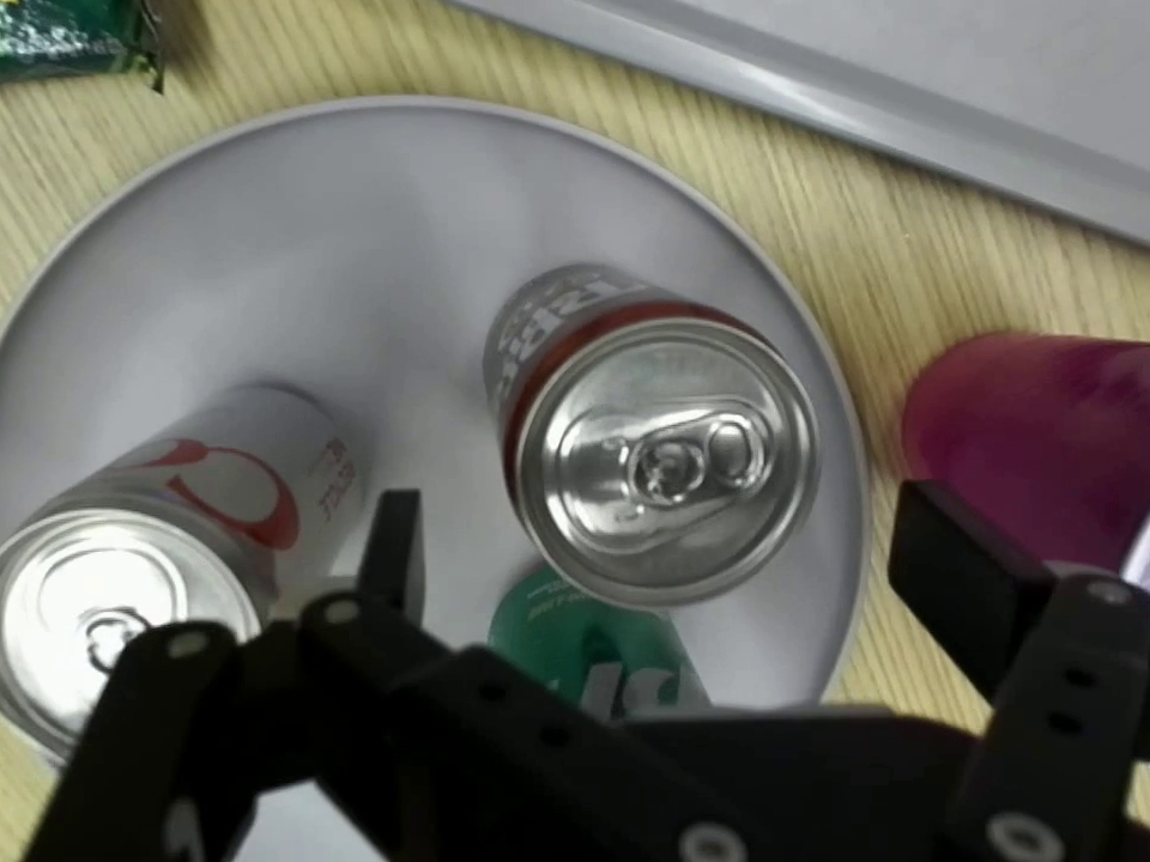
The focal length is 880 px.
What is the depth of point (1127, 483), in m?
0.16
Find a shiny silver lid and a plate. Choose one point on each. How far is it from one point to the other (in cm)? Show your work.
Shiny silver lid: at (670, 429), depth ≈ 16.3 cm
Plate: at (308, 259), depth ≈ 24.5 cm
Gap across the image ≈ 9.7 cm
Depth gap = 24.5 - 16.3 = 8.2 cm
Straight-line distance = √(gap across the image² + depth gap²) = √(9.7² + 8.2²) = 12.7 cm
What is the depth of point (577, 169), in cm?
23.5
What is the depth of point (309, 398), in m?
0.26
